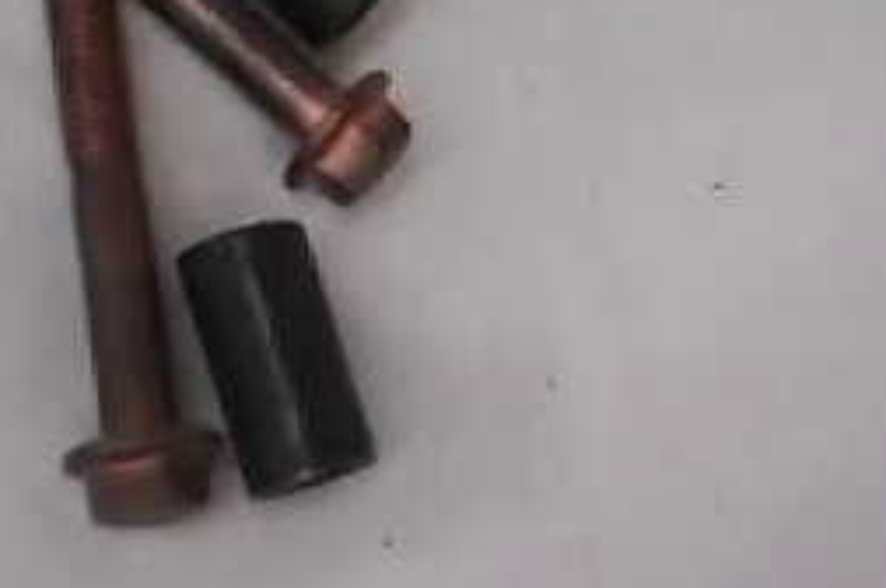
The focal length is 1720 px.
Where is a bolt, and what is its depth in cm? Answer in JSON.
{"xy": [145, 474], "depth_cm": 21.5}
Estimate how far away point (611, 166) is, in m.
0.266
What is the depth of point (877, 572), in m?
0.260
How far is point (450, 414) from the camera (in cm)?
24.7
